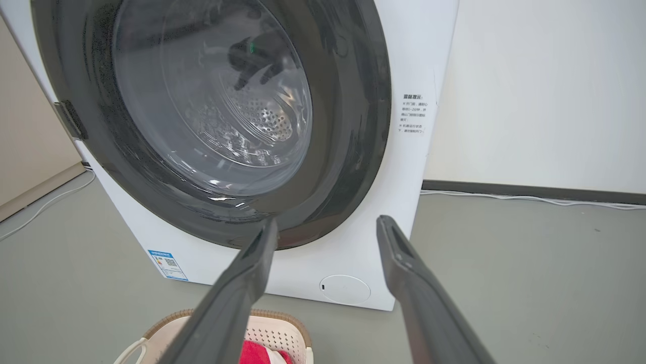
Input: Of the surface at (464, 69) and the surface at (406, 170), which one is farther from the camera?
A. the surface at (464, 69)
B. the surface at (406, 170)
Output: A. the surface at (464, 69)
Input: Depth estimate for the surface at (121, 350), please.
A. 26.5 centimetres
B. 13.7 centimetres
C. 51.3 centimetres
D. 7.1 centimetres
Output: C. 51.3 centimetres
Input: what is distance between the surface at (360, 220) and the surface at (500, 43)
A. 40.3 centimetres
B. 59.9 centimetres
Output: B. 59.9 centimetres
